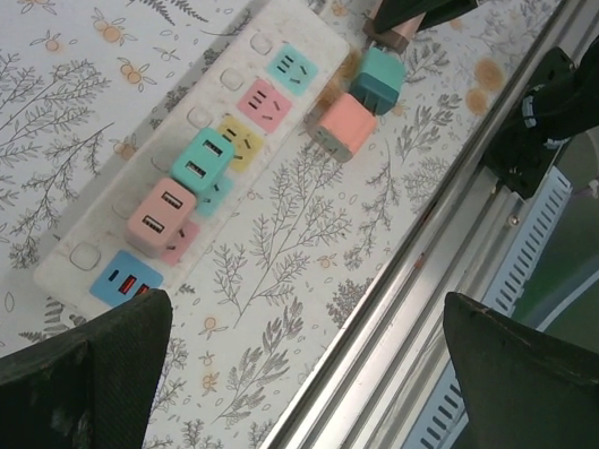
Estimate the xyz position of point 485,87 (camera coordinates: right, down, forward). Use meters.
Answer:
(0.201, -0.148, 0.483)

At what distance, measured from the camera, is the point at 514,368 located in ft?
0.31

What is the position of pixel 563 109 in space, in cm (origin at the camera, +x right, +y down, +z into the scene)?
(26.0, -11.4, 43.8)

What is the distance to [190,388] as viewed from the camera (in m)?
0.32

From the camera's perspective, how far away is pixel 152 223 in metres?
0.26

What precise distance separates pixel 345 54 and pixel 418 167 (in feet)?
0.41

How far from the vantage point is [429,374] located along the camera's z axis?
390mm

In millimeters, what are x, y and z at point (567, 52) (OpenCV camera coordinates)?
(330, -211, 548)

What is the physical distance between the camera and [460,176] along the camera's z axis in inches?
17.63

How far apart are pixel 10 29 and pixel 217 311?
250mm

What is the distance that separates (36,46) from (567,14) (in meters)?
0.59

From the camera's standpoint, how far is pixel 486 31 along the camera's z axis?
0.50 m

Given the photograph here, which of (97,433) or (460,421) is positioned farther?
(460,421)

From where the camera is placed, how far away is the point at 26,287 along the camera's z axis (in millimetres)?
291

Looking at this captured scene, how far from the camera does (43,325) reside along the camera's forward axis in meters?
0.29

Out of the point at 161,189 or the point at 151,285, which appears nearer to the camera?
the point at 161,189

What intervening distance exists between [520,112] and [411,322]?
0.27 meters

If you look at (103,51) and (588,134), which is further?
(588,134)

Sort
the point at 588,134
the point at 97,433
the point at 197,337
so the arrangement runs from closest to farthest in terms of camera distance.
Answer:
1. the point at 97,433
2. the point at 197,337
3. the point at 588,134

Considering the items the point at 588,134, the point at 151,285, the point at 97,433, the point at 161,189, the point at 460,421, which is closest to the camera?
the point at 97,433

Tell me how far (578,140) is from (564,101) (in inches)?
4.48

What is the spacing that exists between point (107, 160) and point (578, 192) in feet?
1.62

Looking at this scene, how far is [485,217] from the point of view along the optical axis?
1.474 ft
